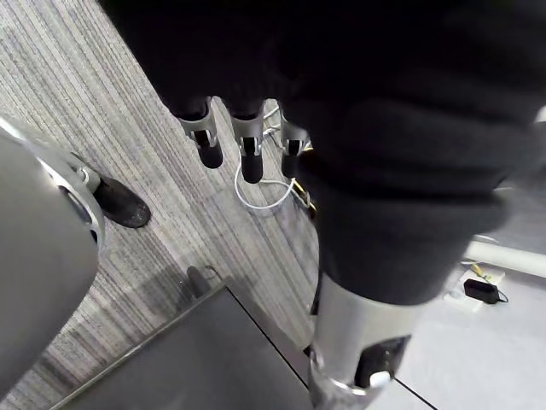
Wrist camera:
[INFO] pixel (525, 277) → the floor at (101, 95) length: 109.3 centimeters
[INFO] sensor-to-floor at (101, 95) distance: 51.2 centimeters
[INFO] Euclidean distance pixel (113, 116) to pixel (95, 289): 36.2 centimeters
[INFO] extra depth of pixel (525, 277) over pixel (143, 34): 60.7 centimeters
[INFO] pixel (40, 79) z distance from camera: 46.8 centimeters
[INFO] more distant of pixel (95, 289) / pixel (276, 383): pixel (95, 289)
[INFO] camera depth of pixel (113, 116): 52.1 centimeters
[INFO] camera range to pixel (94, 322): 54.3 centimeters
